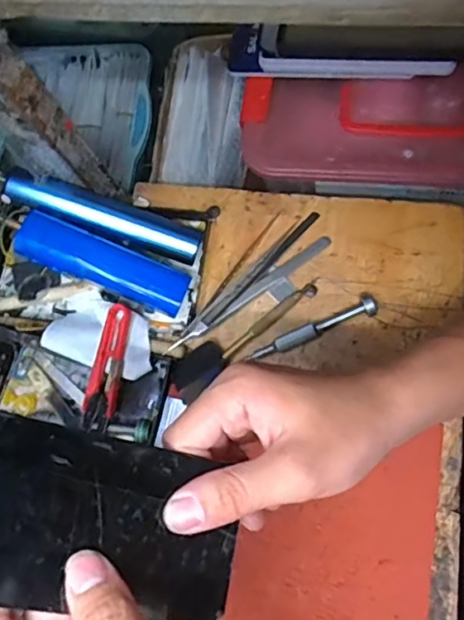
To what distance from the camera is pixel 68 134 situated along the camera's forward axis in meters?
0.404

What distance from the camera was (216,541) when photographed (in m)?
0.282

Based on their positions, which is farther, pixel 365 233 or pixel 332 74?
pixel 332 74

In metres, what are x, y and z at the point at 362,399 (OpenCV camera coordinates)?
(0.067, 0.045, 0.289)

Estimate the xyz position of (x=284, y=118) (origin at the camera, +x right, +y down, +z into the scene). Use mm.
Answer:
(51, -183, 524)

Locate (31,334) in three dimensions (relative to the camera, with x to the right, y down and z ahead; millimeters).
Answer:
(-158, 18, 458)

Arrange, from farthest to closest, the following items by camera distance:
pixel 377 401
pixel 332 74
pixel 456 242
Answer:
pixel 332 74 → pixel 456 242 → pixel 377 401

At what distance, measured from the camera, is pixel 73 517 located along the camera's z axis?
0.846 feet

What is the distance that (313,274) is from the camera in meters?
0.446

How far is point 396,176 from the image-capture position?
1.574 feet

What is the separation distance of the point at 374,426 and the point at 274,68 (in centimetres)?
37.3

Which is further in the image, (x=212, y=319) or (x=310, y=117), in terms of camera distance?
(x=310, y=117)

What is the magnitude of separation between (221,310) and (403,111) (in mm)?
254

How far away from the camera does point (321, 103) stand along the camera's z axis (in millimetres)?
519

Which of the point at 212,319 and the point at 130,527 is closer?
the point at 130,527

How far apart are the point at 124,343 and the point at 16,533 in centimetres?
20.3

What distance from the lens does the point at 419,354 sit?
1.015 ft

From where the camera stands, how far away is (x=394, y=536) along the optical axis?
384mm

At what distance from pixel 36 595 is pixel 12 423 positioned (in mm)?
70

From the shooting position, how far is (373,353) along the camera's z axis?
41.9cm

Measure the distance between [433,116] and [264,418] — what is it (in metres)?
0.353

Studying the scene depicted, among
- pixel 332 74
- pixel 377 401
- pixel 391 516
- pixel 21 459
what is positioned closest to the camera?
pixel 21 459

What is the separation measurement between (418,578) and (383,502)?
4.9cm
